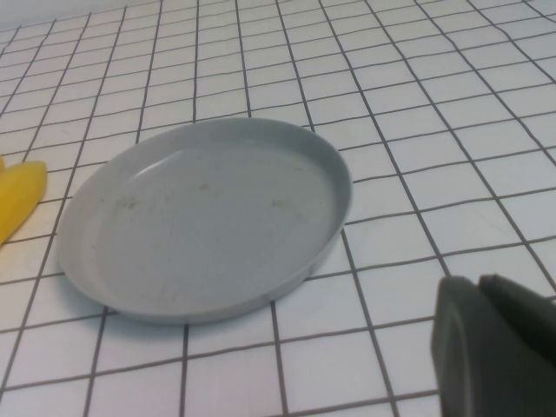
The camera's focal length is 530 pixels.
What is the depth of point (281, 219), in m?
0.342
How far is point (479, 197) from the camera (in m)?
0.335
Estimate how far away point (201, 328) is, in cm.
28.7
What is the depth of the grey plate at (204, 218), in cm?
32.8
